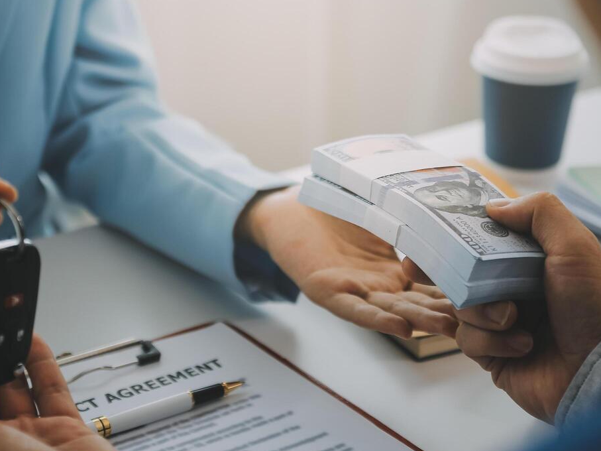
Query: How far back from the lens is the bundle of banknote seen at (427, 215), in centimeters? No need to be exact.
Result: I'd estimate 69 cm.
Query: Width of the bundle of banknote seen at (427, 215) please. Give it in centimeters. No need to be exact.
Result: Approximately 5 cm.
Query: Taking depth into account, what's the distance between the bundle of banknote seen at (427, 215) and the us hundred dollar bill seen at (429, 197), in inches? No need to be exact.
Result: About 1 in.
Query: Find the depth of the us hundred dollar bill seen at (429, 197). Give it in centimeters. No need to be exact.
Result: 71 cm or so.
